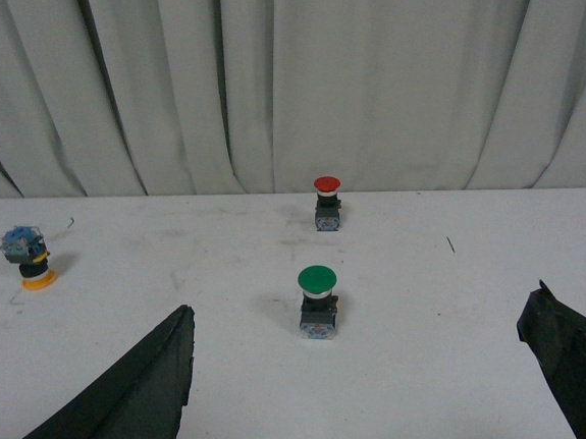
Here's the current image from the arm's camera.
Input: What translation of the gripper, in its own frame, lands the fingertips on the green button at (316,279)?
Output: left 0.4 cm; down 19.3 cm; forward 24.9 cm
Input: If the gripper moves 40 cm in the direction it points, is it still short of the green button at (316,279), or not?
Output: no
